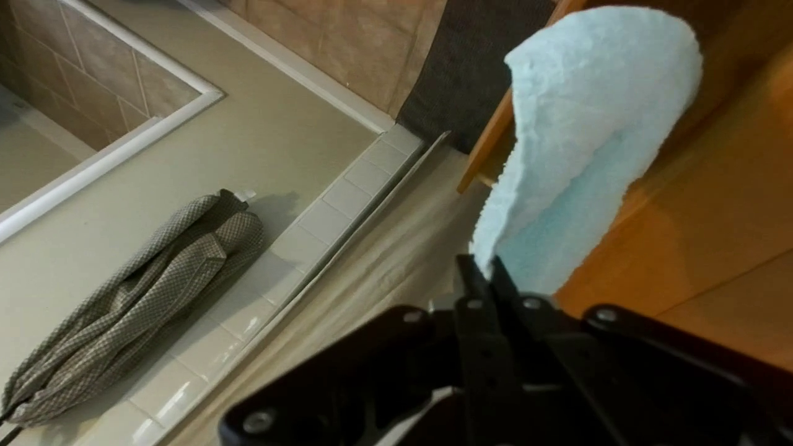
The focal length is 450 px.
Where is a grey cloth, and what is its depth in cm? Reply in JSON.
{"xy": [207, 242], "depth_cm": 108.3}
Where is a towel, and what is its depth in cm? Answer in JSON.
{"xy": [607, 69], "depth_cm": 15.4}
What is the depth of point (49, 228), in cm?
117.3
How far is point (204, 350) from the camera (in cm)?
106.0
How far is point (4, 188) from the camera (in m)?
1.950
